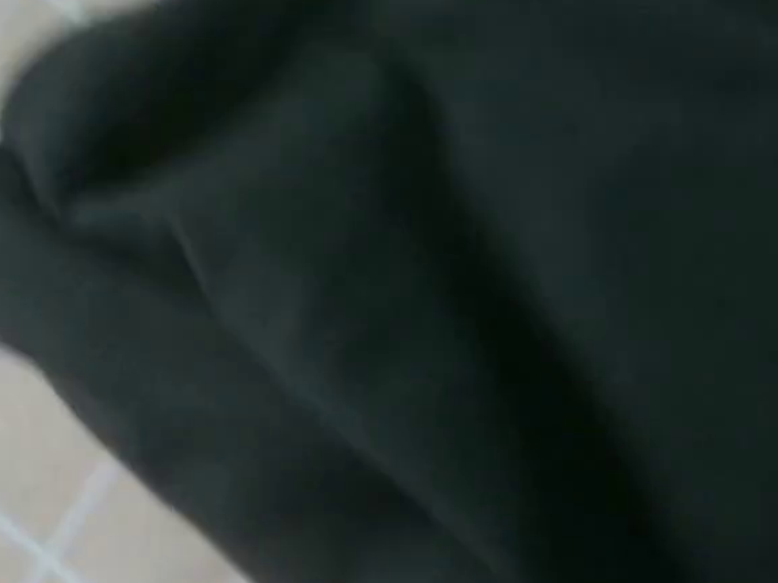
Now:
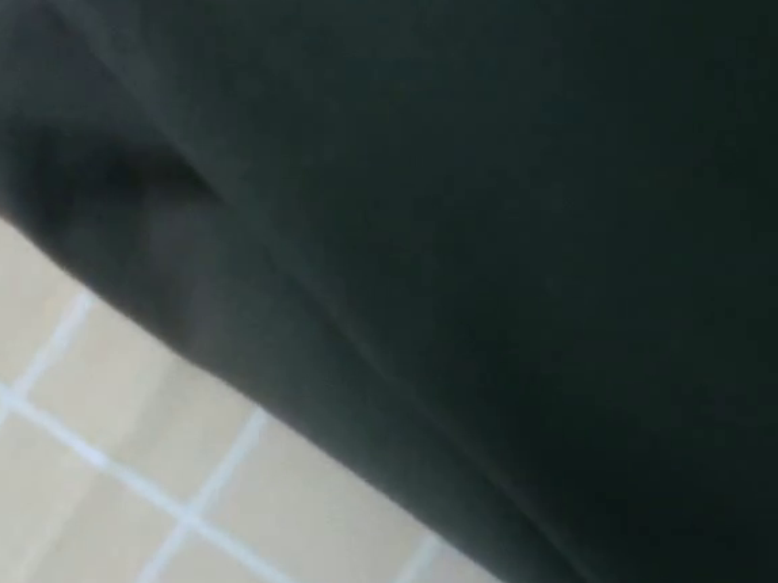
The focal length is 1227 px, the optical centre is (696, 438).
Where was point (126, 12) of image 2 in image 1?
[286, 324]
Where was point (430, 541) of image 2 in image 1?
out of view
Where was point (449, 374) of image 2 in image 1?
out of view
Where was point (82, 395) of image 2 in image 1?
out of view
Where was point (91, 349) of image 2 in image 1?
out of view
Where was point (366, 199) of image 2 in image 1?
[493, 504]
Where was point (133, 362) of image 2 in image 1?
out of view
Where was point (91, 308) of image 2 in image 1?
out of view
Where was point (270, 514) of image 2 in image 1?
out of view
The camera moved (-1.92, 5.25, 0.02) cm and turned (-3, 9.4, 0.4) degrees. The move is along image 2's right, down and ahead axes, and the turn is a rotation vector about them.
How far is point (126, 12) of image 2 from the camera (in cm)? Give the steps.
Same point in image 1: (286, 324)
Lens distortion: small
With the camera's turn undone = (286, 324) rotated by (3, -9.4, -0.4) degrees = (42, 252)
Shift in y = 252 - 12 = 240 px
Pixels from centre = 252 - 438 = -186 px
Depth = (focal length * move down - pixels from centre * move ahead) / shift = (1227 * 5.25 - (-186) * 0.02) / 240 = (6441.75 - (-3.72)) / 240 = 6445.47 / 240 = 26.9 cm
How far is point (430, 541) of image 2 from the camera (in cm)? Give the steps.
Same point in image 1: out of view, so can't triangulate
Depth by eye: about 27.5 cm
